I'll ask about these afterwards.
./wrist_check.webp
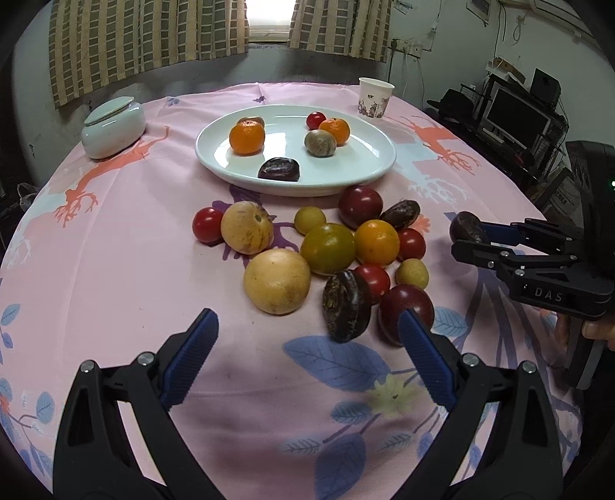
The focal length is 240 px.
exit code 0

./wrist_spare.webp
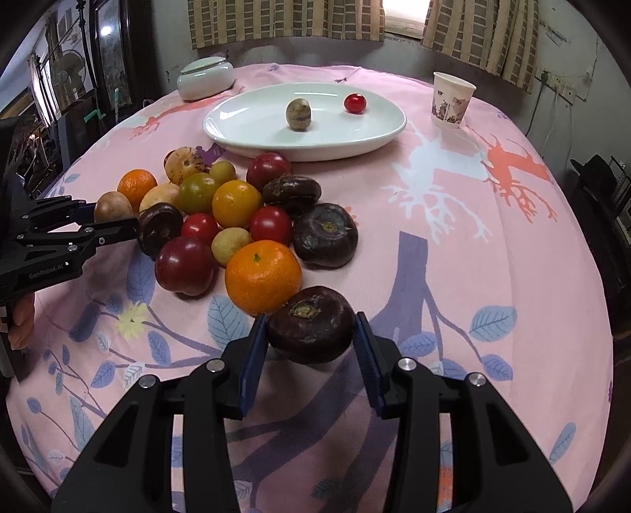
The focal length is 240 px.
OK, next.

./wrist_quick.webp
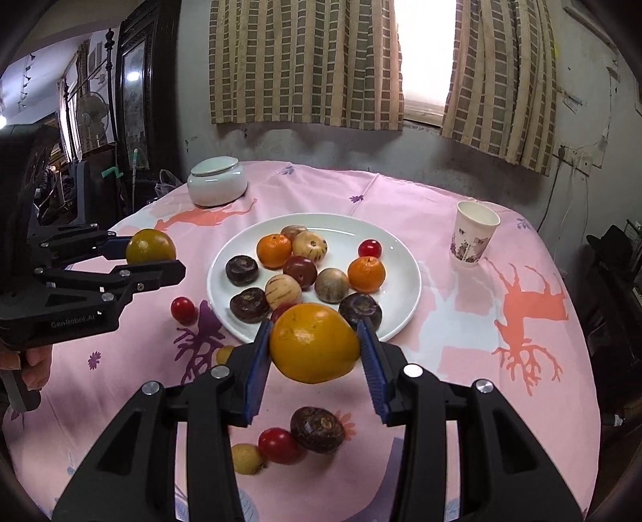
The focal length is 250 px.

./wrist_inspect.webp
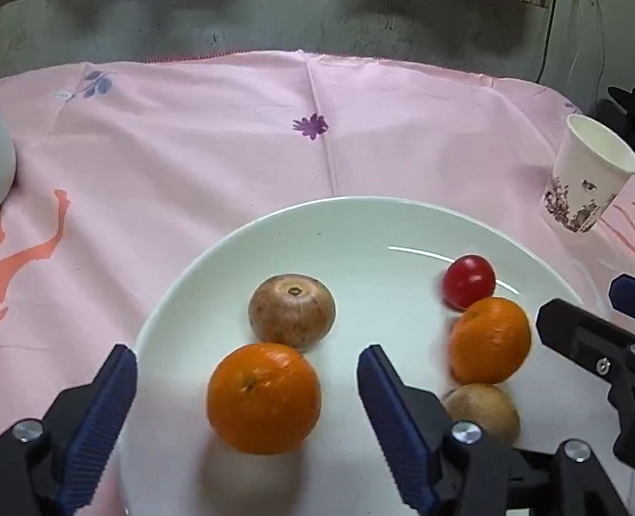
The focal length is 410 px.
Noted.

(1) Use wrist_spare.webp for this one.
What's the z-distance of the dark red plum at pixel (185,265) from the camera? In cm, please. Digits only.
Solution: 13.0
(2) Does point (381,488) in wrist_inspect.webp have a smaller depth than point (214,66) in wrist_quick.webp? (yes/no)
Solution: yes
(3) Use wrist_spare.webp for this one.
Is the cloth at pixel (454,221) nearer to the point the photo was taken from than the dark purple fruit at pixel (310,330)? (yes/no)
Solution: no
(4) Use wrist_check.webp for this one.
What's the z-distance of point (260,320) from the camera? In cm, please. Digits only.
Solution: 15.4
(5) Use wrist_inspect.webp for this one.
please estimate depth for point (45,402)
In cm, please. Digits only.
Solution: 15.7
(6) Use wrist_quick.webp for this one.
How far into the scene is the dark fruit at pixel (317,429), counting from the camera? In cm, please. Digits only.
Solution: 15.1
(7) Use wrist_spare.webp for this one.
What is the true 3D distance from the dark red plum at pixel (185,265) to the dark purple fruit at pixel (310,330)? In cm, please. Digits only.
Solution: 8.4
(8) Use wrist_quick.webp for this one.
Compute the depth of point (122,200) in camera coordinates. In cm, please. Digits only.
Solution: 134.5
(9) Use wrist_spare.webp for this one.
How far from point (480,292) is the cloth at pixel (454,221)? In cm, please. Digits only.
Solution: 6.9
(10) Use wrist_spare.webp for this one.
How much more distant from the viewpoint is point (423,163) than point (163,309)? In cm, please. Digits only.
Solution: 9.2
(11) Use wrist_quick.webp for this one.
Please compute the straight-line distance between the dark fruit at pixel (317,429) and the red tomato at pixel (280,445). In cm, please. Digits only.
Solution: 3.1
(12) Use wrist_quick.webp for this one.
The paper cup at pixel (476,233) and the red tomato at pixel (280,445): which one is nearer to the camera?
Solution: red tomato
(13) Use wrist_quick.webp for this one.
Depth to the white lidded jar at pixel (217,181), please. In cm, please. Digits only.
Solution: 45.5
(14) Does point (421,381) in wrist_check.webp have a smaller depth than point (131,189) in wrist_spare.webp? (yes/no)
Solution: yes
